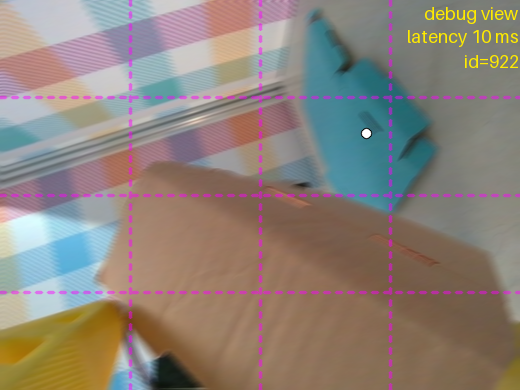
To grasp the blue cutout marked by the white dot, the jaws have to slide right.
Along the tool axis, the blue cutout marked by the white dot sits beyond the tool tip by 0.355 m.
